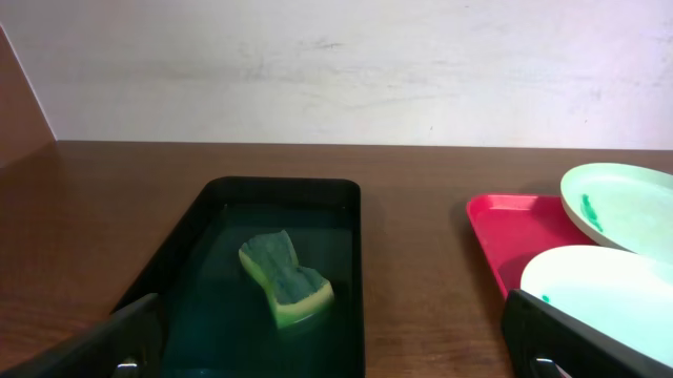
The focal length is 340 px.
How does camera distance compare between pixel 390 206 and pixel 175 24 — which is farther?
pixel 175 24

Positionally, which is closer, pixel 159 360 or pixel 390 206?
pixel 159 360

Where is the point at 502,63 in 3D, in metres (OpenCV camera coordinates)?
(0.262, -0.202, 0.541)

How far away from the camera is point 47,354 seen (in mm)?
63

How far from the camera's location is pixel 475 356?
0.266 meters

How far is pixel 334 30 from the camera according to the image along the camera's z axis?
52.7cm

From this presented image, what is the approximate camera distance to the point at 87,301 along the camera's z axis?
0.316 m

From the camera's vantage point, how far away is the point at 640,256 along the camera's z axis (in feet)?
1.078

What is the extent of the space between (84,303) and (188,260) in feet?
0.313

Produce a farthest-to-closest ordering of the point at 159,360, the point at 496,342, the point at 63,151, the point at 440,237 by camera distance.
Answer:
the point at 63,151, the point at 440,237, the point at 496,342, the point at 159,360

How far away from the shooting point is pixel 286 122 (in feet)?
1.996

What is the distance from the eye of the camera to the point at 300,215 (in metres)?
0.428

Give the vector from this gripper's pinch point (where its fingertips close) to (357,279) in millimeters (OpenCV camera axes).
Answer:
(19, 54, 237)

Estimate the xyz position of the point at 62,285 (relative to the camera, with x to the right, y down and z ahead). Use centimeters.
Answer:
(-27.4, 9.4, 33.5)

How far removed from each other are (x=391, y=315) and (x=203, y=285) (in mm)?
181

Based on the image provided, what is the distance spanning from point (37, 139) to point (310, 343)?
0.677 metres

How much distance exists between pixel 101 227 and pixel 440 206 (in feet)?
1.405

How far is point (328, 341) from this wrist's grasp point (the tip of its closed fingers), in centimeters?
20.3

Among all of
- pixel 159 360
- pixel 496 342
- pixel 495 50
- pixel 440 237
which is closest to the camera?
pixel 159 360

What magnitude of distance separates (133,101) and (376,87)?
0.433 m

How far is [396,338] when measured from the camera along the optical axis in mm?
280

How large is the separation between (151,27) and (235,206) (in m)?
0.339

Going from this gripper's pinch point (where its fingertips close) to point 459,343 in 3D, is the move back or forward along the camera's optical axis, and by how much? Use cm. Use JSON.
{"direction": "forward", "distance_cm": 18.0}

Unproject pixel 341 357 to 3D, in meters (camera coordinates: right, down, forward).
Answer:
(0.002, 0.131, 0.265)

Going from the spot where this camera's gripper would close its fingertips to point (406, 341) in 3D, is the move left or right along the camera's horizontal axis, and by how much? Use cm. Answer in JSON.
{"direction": "right", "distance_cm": 5.7}

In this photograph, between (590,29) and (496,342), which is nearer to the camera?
(496,342)

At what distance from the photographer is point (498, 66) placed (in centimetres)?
54.4
